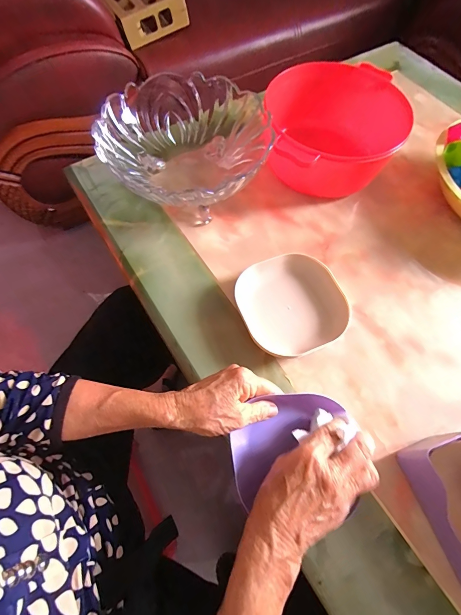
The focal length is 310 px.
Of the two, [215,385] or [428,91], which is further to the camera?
[428,91]

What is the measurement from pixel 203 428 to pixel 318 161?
0.360 metres

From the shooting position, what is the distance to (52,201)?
3.106 ft

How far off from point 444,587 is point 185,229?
1.647ft

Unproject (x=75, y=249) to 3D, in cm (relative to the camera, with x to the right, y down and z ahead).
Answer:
(-52.0, -19.4, 103.7)

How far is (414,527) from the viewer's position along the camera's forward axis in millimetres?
315

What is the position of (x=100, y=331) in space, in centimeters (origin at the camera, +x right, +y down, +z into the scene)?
(-21.6, 4.0, 51.6)

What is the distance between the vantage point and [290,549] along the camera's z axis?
0.247m

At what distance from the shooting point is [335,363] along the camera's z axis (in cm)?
38.4

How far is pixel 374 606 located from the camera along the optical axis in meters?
0.289

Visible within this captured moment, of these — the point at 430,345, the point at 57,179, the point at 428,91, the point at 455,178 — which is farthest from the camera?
the point at 57,179

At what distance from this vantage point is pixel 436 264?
45.0cm

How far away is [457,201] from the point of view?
44.5cm

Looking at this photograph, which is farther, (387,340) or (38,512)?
(387,340)

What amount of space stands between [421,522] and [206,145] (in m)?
0.567

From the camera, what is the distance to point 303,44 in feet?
3.238

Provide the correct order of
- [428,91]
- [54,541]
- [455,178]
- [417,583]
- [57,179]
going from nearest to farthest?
[54,541] → [417,583] → [455,178] → [428,91] → [57,179]

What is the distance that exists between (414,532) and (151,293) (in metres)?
0.400

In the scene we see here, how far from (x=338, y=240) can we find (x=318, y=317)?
0.488 feet

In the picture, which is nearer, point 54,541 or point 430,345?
point 54,541

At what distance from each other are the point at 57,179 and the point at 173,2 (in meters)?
0.547

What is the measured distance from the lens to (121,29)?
2.564ft

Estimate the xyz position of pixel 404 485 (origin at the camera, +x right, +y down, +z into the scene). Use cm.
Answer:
(18.7, 19.1, 33.4)
